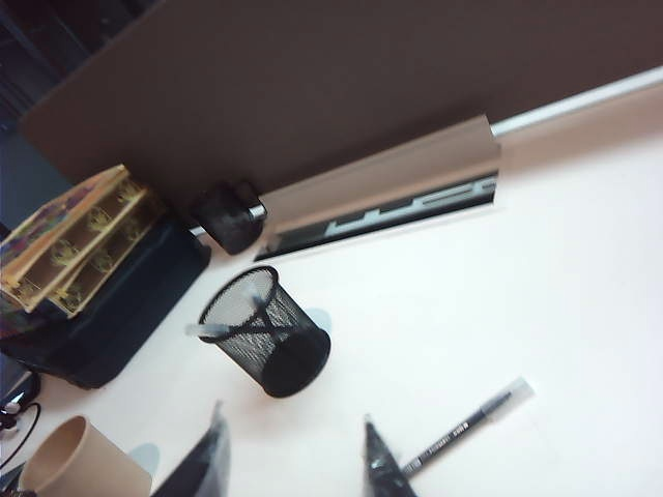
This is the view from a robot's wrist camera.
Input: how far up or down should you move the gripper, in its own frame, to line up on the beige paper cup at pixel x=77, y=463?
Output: down 11.0in
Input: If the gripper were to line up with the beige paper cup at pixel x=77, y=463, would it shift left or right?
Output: left
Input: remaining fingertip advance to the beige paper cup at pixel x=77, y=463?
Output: around 6.9in
